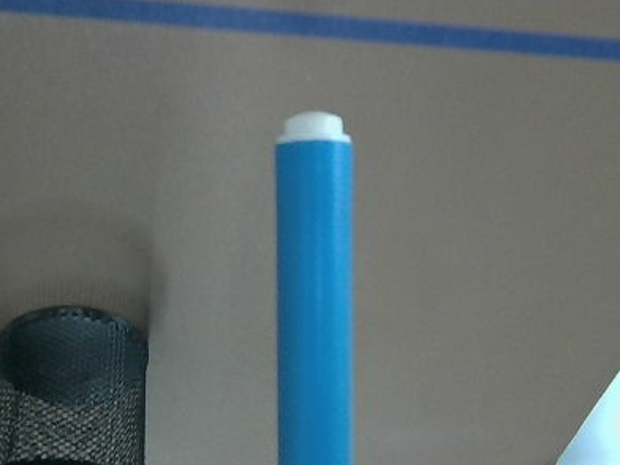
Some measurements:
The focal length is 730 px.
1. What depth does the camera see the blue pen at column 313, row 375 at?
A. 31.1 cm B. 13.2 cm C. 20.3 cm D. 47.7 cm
B
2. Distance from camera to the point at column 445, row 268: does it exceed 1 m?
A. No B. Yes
A
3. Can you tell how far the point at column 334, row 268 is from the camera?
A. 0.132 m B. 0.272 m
A
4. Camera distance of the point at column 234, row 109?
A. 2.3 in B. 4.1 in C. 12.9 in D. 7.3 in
C
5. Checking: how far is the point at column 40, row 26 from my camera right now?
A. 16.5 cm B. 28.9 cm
B
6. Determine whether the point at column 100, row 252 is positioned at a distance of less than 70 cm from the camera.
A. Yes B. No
A
